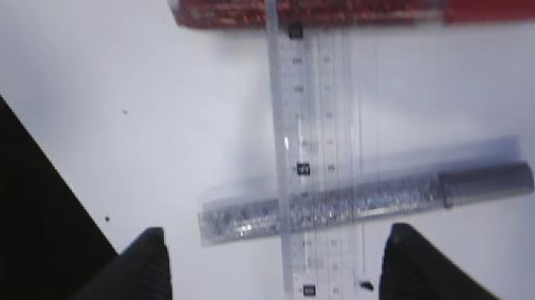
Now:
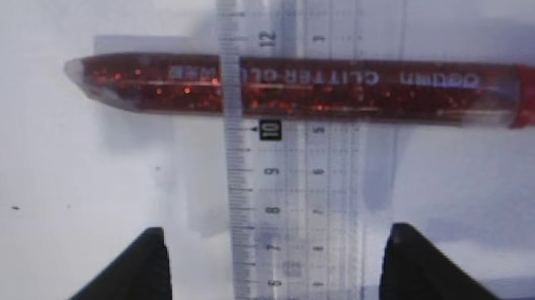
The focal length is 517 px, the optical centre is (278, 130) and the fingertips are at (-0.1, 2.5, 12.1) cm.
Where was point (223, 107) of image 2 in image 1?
[266, 20]
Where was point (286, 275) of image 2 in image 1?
[308, 139]
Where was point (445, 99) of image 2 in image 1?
[402, 6]
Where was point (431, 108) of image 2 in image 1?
[394, 11]
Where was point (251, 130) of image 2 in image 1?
[283, 36]
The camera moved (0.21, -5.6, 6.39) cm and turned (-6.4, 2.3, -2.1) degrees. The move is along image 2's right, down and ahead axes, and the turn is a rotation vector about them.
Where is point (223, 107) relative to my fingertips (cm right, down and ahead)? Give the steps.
Same point in image 1: (266, 20)
Lens distortion: small
With the camera's turn undone = (266, 20) rotated by (6.4, -2.3, 2.1) degrees = (250, -43)
Disparity in y = -43 - 107 = -150 px
Pixels from centre = -43 - 130 = -173 px
Depth = (focal length × move down - pixels from centre × move ahead) / disparity = (517 × (-5.6) - (-173) × 6.39) / (-150) = (-2895.2 - (-1105.47)) / (-150) = -1789.73 / (-150) = 11.9 cm
Right of the camera = (x - centre x) × depth / focal length = (223 - 278) × 11.9 / 517 = -1.3 cm
Down from the camera = (y - centre y) × depth / focal length = (107 - 130) × 11.9 / 517 = -0.5 cm
From the fingertips = (right, down, depth) - fingertips = (-1.3, -0.5, 11.9) - (-0.1, 2.5, 12.1) = (-1.2, -3.0, -0.2) cm
Between the fingers? no
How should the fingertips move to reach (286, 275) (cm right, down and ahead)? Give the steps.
Same point in image 1: (308, 139)
Lens distortion: small
With the camera's turn undone = (308, 139) rotated by (6.4, -2.3, 2.1) degrees = (288, 82)
Disparity in y = 82 - 275 = -193 px
Pixels from centre = 82 - 130 = -48 px
Depth = (focal length × move down - pixels from centre × move ahead) / disparity = (517 × (-5.6) - (-48) × 6.39) / (-193) = (-2895.2 - (-306.72)) / (-193) = -2588.48 / (-193) = 13.4 cm
Right of the camera = (x - centre x) × depth / focal length = (286 - 278) × 13.4 / 517 = 0.2 cm
Down from the camera = (y - centre y) × depth / focal length = (275 - 130) × 13.4 / 517 = 3.8 cm
From the fingertips = (right, down, depth) - fingertips = (0.2, 3.8, 13.4) - (-0.1, 2.5, 12.1) = (0.3, 1.3, 1.3) cm
Between the fingers? maybe
